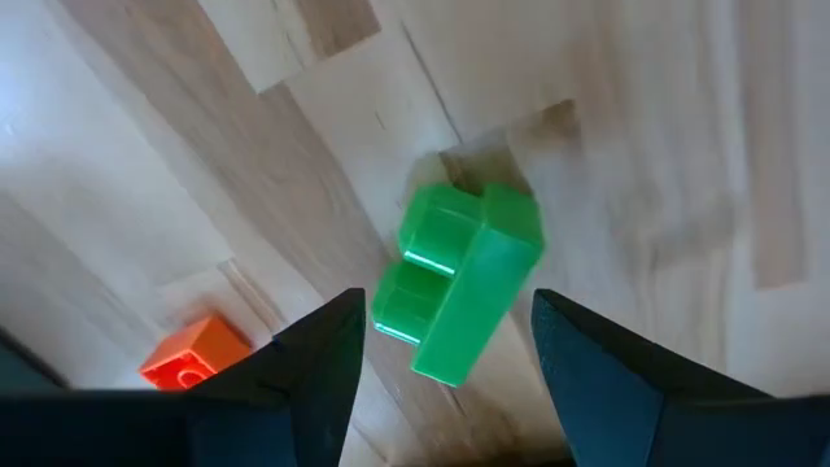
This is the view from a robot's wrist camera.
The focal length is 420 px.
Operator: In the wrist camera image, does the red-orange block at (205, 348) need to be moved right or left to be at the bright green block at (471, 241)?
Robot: Right
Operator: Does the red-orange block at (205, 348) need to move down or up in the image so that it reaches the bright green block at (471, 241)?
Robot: Up
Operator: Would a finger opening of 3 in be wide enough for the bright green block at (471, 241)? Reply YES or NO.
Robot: YES
